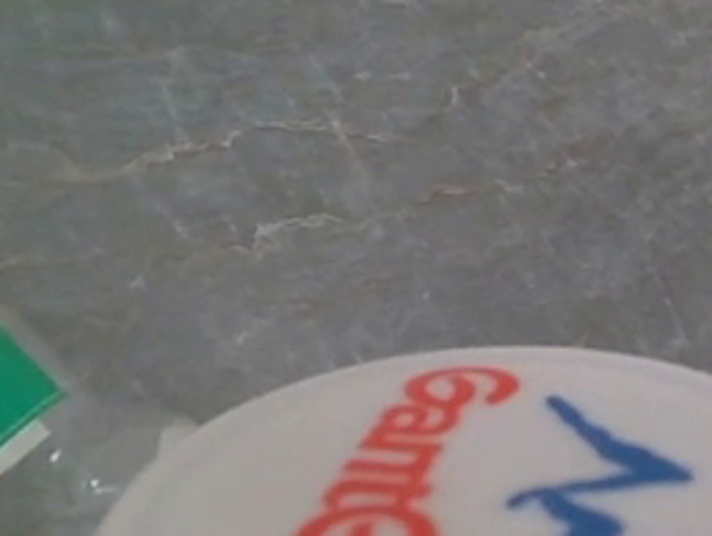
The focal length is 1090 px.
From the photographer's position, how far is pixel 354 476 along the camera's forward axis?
0.239 ft

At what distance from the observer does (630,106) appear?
53.8cm

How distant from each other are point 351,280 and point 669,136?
222mm

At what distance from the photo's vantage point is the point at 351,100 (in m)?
0.45

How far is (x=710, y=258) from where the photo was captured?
20.51 inches

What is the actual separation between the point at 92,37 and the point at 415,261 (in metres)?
0.14

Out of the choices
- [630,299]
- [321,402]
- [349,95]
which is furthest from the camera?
[630,299]

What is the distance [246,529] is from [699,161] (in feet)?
1.71

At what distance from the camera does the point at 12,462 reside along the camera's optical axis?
277 millimetres

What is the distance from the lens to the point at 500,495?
6.9 centimetres

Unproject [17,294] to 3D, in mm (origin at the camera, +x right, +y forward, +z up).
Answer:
(-101, 347, -9)

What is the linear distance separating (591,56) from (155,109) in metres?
0.24

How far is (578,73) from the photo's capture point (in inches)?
20.77

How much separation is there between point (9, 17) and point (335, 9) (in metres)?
0.13

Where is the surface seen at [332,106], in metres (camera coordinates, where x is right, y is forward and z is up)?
(-0.008, 0.441, 0.063)

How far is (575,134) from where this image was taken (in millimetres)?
507

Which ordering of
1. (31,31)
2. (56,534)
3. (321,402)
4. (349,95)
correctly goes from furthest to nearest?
(349,95), (31,31), (56,534), (321,402)

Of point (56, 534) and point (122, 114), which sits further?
point (122, 114)

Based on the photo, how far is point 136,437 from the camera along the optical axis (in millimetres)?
288

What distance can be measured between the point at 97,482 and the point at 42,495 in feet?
0.04

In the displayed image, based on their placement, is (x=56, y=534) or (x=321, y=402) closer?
(x=321, y=402)

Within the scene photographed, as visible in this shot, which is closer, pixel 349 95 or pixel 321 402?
pixel 321 402

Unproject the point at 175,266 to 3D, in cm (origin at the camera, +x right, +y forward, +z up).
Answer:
(-5.9, 37.7, 0.0)
